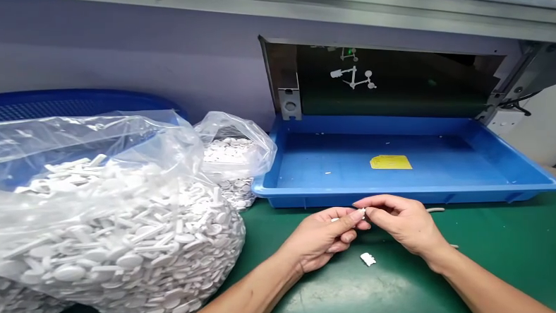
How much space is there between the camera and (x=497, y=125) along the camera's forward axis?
0.48 metres

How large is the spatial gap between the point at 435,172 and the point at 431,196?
0.12 metres

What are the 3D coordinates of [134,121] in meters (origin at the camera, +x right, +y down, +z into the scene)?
(-0.126, -0.039, 0.273)

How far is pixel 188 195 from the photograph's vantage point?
26.8cm

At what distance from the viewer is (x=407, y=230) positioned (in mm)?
232

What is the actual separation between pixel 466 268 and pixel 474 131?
1.814ft

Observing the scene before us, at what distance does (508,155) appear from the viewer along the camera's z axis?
15.56 inches

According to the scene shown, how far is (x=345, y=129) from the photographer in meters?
0.64

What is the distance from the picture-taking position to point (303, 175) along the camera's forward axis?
48.4cm

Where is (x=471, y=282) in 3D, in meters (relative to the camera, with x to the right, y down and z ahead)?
(0.213, 0.189, 0.181)

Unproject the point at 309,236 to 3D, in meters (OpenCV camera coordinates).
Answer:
(0.036, 0.131, 0.269)

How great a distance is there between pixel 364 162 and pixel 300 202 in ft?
0.74

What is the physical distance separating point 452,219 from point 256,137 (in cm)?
39.5

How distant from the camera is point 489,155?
456 mm

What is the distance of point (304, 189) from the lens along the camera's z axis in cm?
35.6

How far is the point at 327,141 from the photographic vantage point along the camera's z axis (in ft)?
2.00

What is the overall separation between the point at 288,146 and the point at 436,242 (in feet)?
1.46

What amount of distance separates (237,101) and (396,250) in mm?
530
